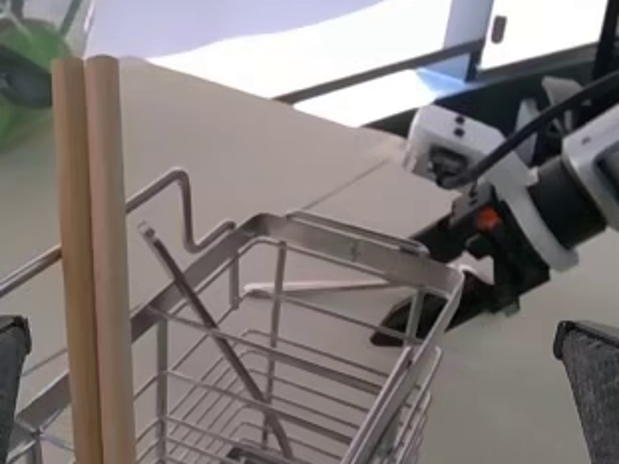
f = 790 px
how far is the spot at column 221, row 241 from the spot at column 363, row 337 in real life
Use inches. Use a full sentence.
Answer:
The spot at column 363, row 337 and the spot at column 221, row 241 sit about 8.2 in from each other.
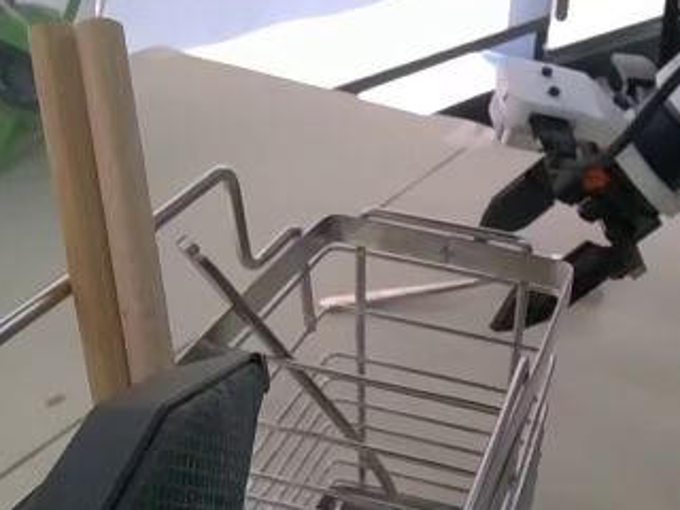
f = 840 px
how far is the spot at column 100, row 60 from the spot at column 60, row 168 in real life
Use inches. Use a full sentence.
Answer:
The spot at column 60, row 168 and the spot at column 100, row 60 sit about 0.8 in from each other.
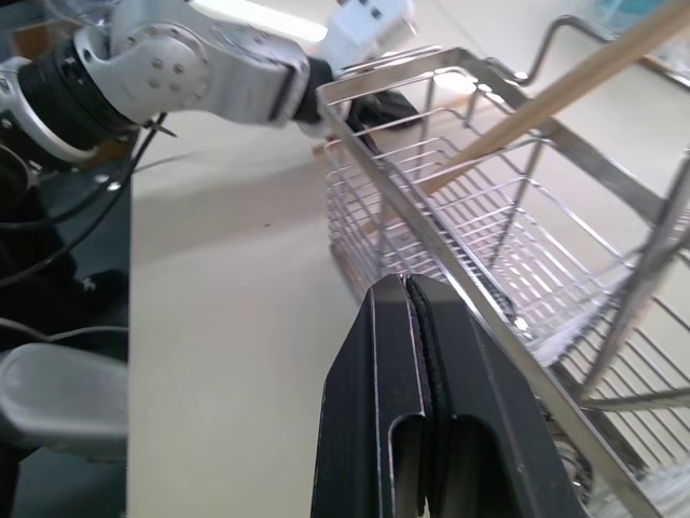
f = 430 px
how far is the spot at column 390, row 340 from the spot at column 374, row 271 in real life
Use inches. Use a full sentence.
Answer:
The spot at column 374, row 271 and the spot at column 390, row 340 sit about 7.8 in from each other.
